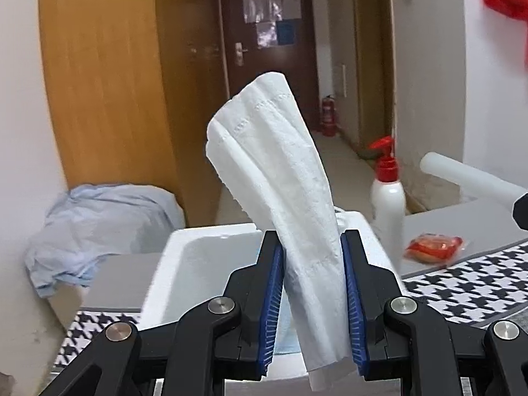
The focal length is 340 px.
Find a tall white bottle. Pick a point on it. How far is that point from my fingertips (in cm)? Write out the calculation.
Where the fingertips would meet: at (309, 240), depth ≈ 13.1 cm
Tall white bottle: at (389, 200), depth ≈ 40.0 cm
Forward = object depth − fingertip depth = 40.0 − 13.1 = 26.9 cm
Right of the fingertips ≈ 9.5 cm
Down from the fingertips ≈ 2.4 cm
Distance = √(forward² + right² + down²) = √(26.9² + 9.5² + 2.4²) = 28.6 cm
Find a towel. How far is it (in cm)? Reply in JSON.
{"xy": [260, 147], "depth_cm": 13.4}
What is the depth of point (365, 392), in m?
0.160
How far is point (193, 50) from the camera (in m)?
1.966
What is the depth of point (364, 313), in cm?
7.8
